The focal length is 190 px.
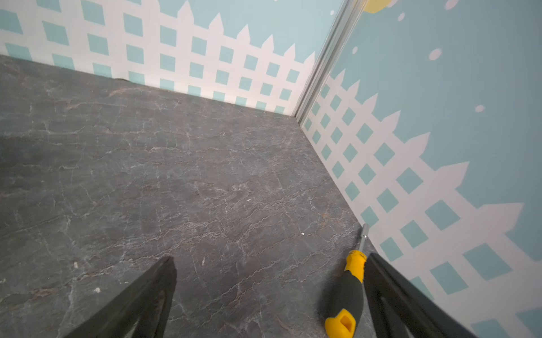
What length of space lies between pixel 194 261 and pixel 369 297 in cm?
17.2

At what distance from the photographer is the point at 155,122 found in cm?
33.7

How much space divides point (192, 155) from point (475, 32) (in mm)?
423

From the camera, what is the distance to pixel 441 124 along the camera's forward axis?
270 mm

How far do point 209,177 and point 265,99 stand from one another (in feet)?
1.108

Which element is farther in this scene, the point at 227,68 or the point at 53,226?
the point at 227,68

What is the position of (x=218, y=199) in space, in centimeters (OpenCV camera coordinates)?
(-6.7, 4.7, 26.8)

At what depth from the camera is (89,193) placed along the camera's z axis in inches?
8.39

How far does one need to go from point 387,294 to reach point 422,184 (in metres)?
0.279

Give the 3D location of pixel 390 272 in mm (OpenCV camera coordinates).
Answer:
(54, 44, 83)

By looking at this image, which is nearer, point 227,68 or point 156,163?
point 156,163

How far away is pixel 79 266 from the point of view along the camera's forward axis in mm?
167

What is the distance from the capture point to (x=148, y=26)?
385mm

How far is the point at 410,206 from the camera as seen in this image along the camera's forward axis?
0.297 meters

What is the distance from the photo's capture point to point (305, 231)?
0.922 ft

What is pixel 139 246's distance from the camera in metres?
0.194

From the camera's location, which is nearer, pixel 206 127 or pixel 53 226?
pixel 53 226

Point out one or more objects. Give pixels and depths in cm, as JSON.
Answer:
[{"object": "screwdriver", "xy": [347, 289], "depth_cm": 21.6}]
